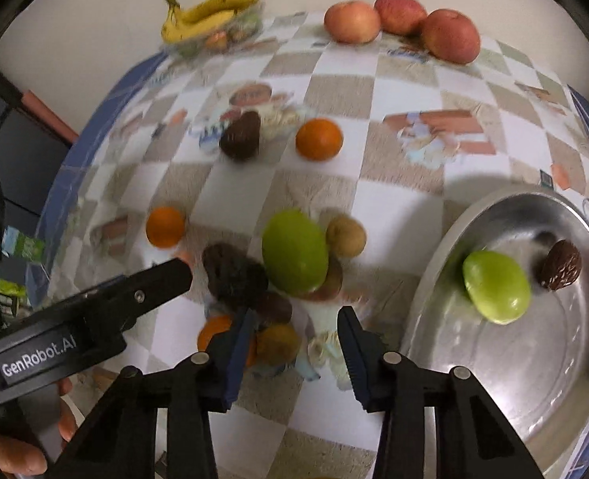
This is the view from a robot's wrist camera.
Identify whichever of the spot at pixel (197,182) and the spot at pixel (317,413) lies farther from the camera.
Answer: the spot at pixel (197,182)
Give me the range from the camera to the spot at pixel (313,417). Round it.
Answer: 13 centimetres
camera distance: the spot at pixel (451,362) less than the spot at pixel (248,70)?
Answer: yes
